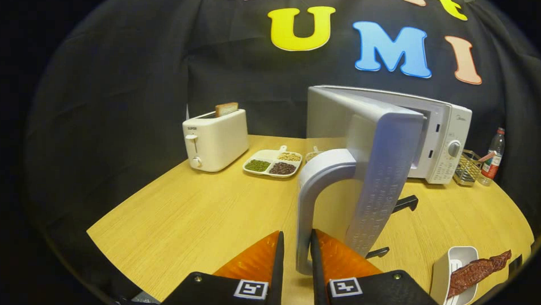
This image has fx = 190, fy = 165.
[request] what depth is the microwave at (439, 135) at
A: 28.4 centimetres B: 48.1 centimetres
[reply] A: 28.4 centimetres
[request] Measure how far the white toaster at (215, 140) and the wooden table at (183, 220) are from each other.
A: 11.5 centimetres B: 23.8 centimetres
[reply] B: 23.8 centimetres
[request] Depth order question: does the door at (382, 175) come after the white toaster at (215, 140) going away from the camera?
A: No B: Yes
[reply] A: No
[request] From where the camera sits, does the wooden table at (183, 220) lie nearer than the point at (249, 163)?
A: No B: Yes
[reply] B: Yes
